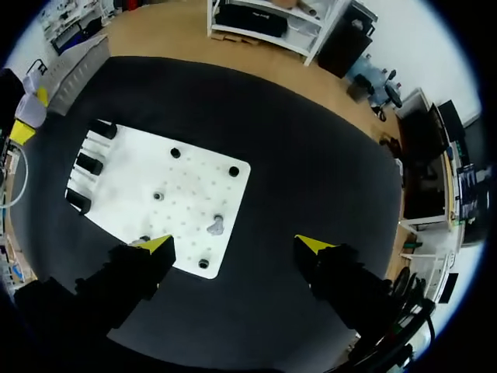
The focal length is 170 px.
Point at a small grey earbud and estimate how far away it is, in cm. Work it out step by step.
Location: (215, 227)
Opposite edges: (212, 235), (222, 218)
Apparent span = sqrt((222 - 212)^2 + (235 - 218)^2) = 20 px
Physical span ≈ 2.1 cm
Depth = focal length * physical span / apparent span = 170 * 2.1 / 20 = 17.9 cm
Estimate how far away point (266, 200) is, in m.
0.22
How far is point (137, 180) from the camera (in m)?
0.19
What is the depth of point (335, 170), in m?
0.24
